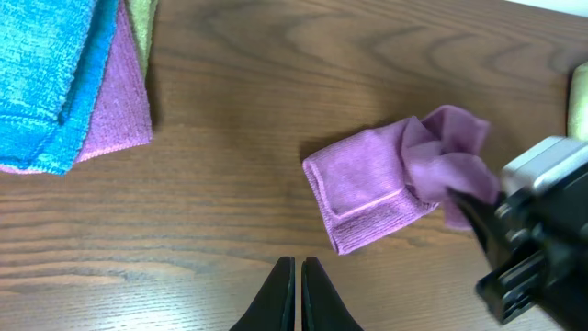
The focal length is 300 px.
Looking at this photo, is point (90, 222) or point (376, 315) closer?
point (90, 222)

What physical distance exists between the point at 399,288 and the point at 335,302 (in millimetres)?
321

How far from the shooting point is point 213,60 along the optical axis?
1.014 ft

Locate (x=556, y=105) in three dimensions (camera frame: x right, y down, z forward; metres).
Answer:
(0.405, -0.095, 0.461)

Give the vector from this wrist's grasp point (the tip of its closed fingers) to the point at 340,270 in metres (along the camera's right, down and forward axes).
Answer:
(0.049, 0.080, 0.230)

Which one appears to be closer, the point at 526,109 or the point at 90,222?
the point at 90,222

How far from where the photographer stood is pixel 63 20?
19.4 cm

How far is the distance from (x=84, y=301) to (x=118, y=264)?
0.04 meters

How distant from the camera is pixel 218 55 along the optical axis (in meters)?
0.31

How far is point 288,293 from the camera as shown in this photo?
71 mm

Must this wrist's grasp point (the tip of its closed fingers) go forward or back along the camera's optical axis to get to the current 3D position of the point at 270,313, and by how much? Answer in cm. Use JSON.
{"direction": "back", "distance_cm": 3.5}

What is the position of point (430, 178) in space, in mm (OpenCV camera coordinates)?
(121, 11, 269)

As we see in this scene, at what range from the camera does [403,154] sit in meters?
0.31

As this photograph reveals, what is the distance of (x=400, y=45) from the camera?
1.255 ft

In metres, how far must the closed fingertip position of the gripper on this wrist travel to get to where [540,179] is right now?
0.14

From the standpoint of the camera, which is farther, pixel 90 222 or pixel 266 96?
pixel 266 96

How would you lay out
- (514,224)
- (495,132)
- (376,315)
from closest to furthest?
(514,224)
(376,315)
(495,132)

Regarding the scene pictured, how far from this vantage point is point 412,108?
37.7 cm

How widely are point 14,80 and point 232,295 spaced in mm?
239

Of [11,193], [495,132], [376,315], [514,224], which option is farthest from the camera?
[495,132]

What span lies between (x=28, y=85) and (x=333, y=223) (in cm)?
26.8

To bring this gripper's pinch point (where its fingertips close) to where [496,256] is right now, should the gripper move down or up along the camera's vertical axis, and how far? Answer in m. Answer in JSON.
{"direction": "down", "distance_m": 0.031}

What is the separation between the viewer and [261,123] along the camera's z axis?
317 mm

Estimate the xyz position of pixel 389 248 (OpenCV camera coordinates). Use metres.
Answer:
(0.108, 0.096, 0.346)

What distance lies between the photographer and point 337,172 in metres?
0.32

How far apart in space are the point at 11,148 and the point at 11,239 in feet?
0.31

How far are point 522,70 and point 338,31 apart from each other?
12.01 inches
